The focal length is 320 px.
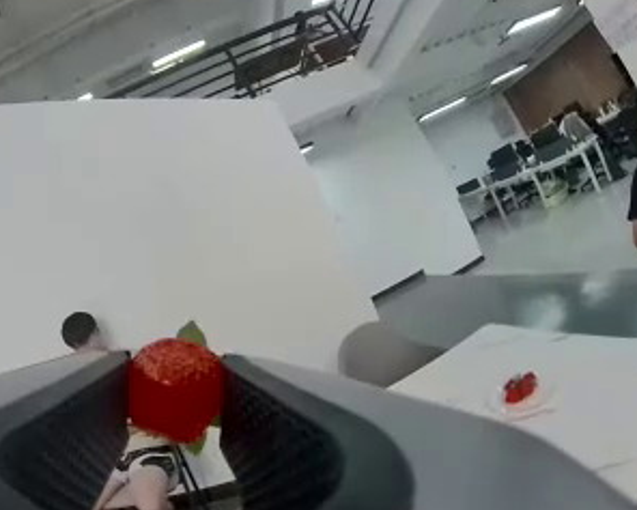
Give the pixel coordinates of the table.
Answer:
[595,399]

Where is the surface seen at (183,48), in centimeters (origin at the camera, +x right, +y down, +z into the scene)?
(-256.2, -441.8, 562.3)

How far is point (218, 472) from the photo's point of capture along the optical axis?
1622 millimetres

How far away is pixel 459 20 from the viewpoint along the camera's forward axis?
11.072 ft

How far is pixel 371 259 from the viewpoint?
475.0 cm

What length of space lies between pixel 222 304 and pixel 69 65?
20.271 feet

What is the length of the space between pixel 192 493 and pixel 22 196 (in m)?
2.008

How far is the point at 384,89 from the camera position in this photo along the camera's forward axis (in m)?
3.683

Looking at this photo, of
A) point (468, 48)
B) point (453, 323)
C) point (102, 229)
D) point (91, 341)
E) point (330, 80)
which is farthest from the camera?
point (468, 48)

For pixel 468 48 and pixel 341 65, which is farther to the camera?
pixel 468 48

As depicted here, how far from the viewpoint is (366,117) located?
4.916 meters

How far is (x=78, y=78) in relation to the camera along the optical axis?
15.358 ft

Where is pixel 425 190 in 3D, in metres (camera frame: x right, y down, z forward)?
(1.609, -0.913, 5.048)

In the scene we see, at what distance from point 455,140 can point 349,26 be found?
3764 mm

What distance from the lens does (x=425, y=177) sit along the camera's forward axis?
16.637 feet

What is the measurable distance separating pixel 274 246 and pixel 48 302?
1.326 m

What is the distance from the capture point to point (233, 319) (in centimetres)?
169.1

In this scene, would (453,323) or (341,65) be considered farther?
(341,65)
